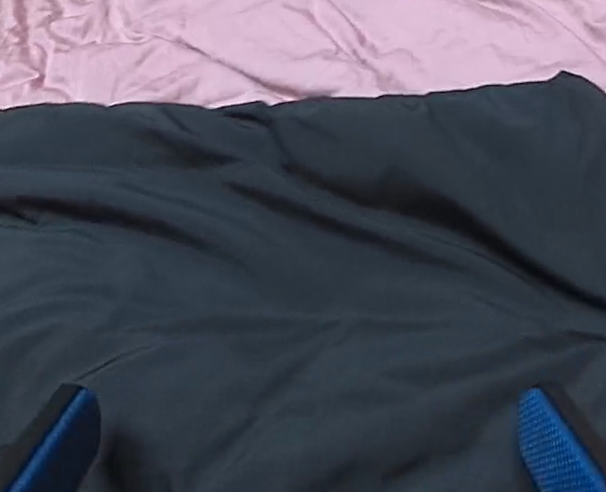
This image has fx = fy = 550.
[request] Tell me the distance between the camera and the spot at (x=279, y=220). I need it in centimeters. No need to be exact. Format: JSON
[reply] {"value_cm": 17}
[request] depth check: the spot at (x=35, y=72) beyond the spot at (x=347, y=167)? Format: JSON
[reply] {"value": true}
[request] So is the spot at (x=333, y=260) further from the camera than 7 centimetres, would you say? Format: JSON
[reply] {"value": true}
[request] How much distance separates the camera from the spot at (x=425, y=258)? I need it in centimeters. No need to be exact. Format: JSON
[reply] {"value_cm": 16}
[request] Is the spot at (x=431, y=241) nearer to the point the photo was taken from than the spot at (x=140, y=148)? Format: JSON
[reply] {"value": true}
